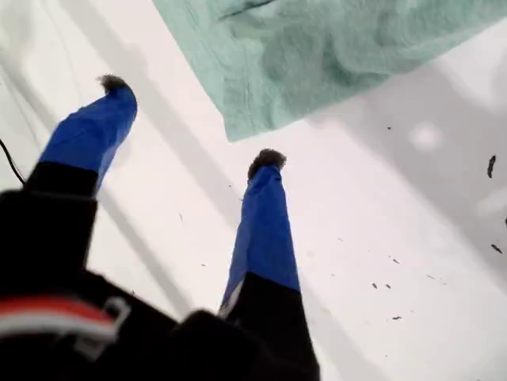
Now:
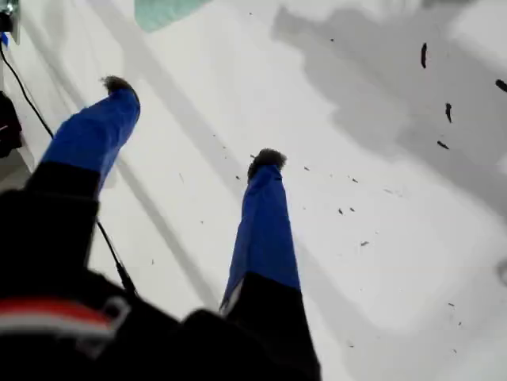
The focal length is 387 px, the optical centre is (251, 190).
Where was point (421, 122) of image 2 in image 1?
[478, 226]
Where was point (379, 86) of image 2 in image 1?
[439, 186]
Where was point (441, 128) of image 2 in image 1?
[498, 233]
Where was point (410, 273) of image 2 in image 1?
[441, 347]
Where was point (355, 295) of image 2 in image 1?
[378, 357]
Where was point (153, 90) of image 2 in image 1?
[157, 135]
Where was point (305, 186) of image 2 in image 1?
[337, 257]
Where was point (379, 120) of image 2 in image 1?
[432, 215]
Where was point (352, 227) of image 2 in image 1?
[386, 301]
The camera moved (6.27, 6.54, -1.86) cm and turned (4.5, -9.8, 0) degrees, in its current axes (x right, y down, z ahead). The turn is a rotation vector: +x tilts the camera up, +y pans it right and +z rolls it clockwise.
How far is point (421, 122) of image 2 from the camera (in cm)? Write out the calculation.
Match in image 1: (478, 226)
Lens distortion: small
Without the rotation = (478, 226) rotated by (-4.5, 9.8, 0) degrees = (581, 264)
Parallax in x = 581 - 421 = 160 px
Pixels from centre = 581 - 251 = 330 px
Depth = (focal length * move right - pixels from centre * move ahead) / parallax = (387 * 6.27 - 330 * (-1.86)) / 160 = (2426.49 - (-613.8)) / 160 = 3040.29 / 160 = 19.0 cm
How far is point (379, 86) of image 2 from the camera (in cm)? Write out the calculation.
Match in image 1: (439, 186)
Lens distortion: small
Without the rotation = (439, 186) rotated by (-4.5, 9.8, 0) degrees = (530, 218)
Parallax in x = 530 - 379 = 151 px
Pixels from centre = 530 - 251 = 279 px
Depth = (focal length * move right - pixels from centre * move ahead) / parallax = (387 * 6.27 - 279 * (-1.86)) / 151 = (2426.49 - (-518.94)) / 151 = 2945.43 / 151 = 19.5 cm
